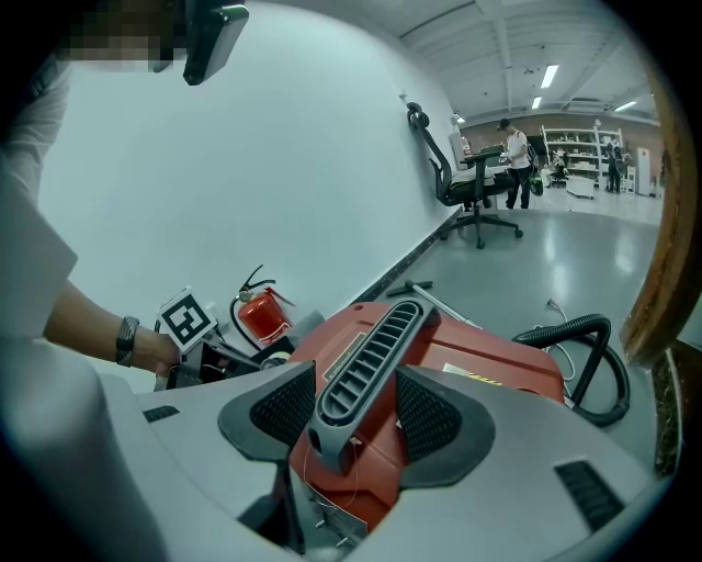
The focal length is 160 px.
how far apart the surface at <475, 206> and the red vacuum cleaner located at <493, 362>
Measure in mm.
Answer: Approximately 1528 millimetres
Range to the surface at <258, 224>? Measure in mm.
Answer: Approximately 531 millimetres
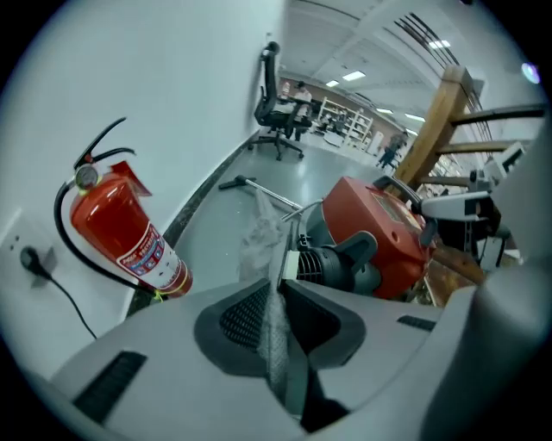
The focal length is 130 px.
how far apart the black ribbed fitting located at <341, 259> and the surface at <268, 316>
Measure in mm.
Answer: Approximately 94 millimetres
Range to the black ribbed fitting located at <341, 259>? Measure in mm.
Answer: Approximately 131 millimetres
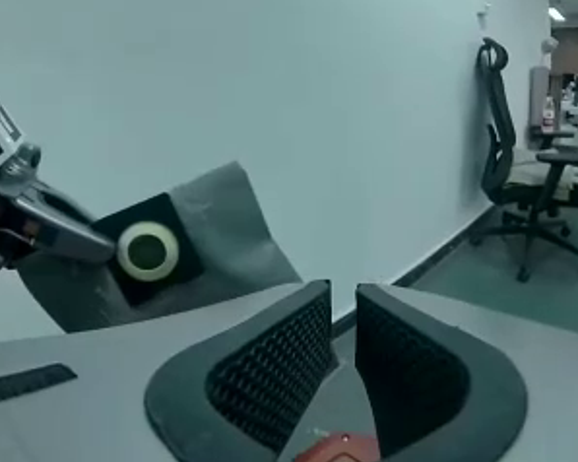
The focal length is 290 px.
how far apart the square black collar located at <185, 235> and the surface at <437, 160>
Measure in mm.
Answer: Approximately 1198 millimetres
Range to the square black collar located at <185, 235>? Measure in mm.
Answer: Approximately 302 millimetres
